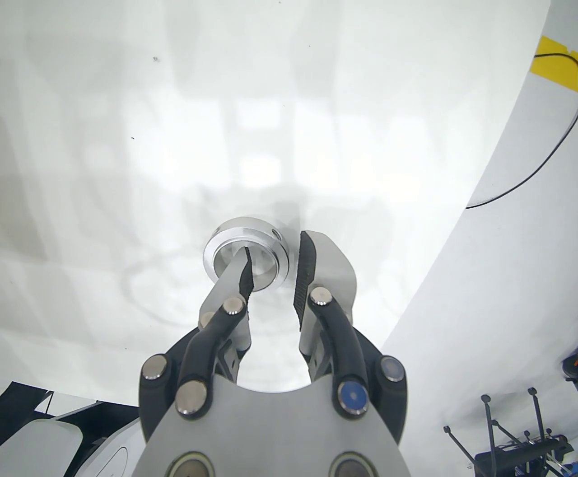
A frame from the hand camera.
the spot at pixel (426, 374) distance from viewpoint: 45.1 inches
the spot at pixel (274, 440) distance from viewpoint: 2.0 inches
the spot at pixel (238, 168) distance from viewpoint: 4.3 inches
the spot at pixel (270, 73) distance from viewpoint: 3.5 inches
the spot at pixel (103, 144) distance from viewpoint: 4.1 inches
the spot at pixel (65, 212) distance from viewpoint: 4.9 inches
the spot at pixel (69, 232) distance to camera: 5.2 inches
